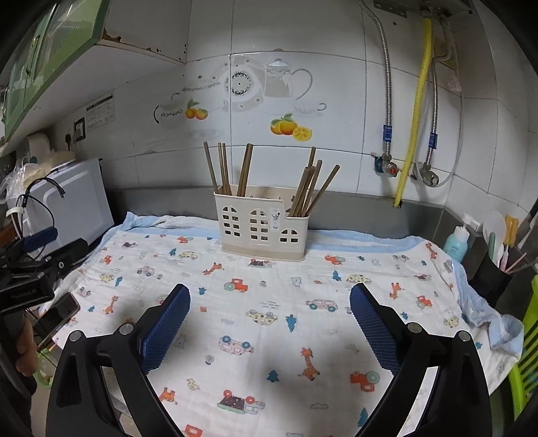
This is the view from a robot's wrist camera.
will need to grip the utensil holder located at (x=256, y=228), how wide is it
about 19.0 cm
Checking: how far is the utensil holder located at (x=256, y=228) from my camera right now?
about 42.4 cm
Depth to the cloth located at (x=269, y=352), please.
about 26.1 cm
